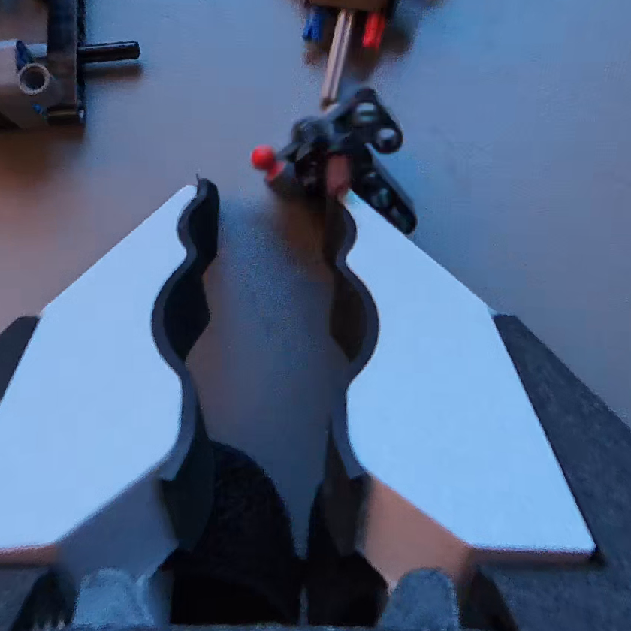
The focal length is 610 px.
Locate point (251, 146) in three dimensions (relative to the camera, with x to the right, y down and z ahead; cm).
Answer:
(-1.7, -4.5, 15.4)

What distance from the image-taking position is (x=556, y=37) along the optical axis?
6.37 inches

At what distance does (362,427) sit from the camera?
0.260 ft

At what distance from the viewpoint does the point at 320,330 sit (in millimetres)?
147

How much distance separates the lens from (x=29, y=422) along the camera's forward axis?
77 mm

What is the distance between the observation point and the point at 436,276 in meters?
0.105

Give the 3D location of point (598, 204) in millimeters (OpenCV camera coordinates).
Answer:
(71, -29, 155)

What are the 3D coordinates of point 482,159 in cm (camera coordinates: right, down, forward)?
(4.3, -4.1, 15.6)

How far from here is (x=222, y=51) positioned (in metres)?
0.157

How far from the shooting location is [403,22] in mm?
161

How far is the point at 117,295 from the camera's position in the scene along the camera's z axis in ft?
0.321

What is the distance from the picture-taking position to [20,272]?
5.75 inches
